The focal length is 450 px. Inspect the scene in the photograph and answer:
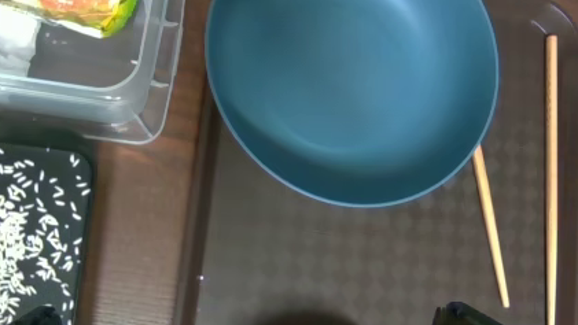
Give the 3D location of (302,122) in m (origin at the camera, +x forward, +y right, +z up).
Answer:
(0.332, 0.009, 0.029)

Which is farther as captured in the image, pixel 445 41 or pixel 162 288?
pixel 445 41

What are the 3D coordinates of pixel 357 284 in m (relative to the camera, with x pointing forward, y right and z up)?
(0.328, 0.049, -0.089)

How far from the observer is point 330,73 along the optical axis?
1.124 feet

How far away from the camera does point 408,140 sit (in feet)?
1.119

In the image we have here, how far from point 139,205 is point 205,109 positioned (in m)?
0.082

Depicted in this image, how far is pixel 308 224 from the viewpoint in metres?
0.325

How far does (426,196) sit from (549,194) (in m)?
0.106

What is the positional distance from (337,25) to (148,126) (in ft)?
0.531

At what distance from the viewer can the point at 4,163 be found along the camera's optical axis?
0.277 m

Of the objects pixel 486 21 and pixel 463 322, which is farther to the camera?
pixel 486 21

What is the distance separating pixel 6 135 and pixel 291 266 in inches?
8.44

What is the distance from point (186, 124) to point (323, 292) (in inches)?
6.11

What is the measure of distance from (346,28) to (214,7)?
114 mm

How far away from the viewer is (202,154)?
312 millimetres

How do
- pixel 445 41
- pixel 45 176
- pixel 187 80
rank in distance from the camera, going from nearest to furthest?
pixel 45 176, pixel 187 80, pixel 445 41

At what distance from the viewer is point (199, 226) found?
30.4cm

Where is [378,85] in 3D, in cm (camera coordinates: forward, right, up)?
(35.1, 6.7, 5.9)

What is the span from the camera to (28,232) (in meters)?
0.276

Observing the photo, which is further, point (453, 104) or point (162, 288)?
point (453, 104)

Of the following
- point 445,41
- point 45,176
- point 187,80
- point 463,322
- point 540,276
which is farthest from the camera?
point 540,276

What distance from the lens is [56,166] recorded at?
285mm

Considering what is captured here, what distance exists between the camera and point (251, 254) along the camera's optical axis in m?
0.311
